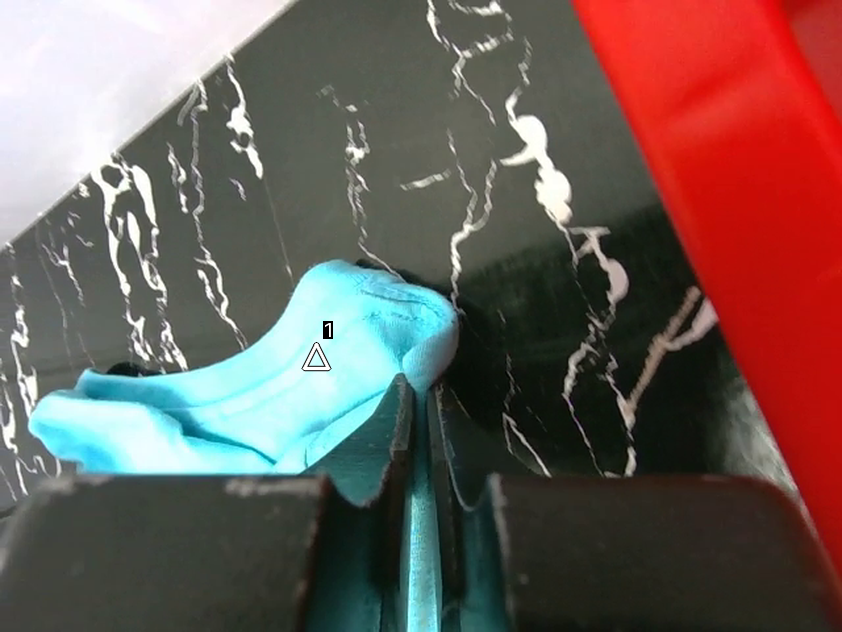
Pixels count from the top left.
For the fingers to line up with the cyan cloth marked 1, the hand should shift 34 mm to the left.
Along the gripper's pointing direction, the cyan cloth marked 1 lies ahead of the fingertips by 18 mm.
